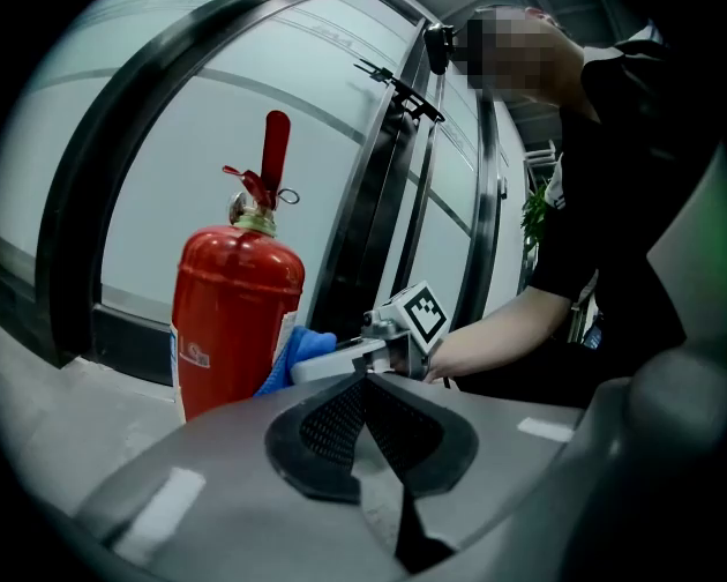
- Tell me if the point at [465, 195] is nearer to the camera than 200 cm.
- yes
- Can you see whether the point at [269, 247] or the point at [219, 329] is farther from the camera? Answer in a sentence.
- Comparing the point at [219, 329] and the point at [269, 247], the more distant object is the point at [269, 247].
- How far away from the viewer does the point at [424, 243] sit? Answer in a sentence.
- Relative to the camera, the point at [424, 243] sits at a depth of 69.3 cm.
- From the camera's point of view, is the point at [317, 268] more than 20 cm away?
- yes
- how far away is the point at [424, 206] from the camera in this shot
Use a full sentence.
- The distance between the camera and the point at [424, 206] comes out to 55.3 cm.
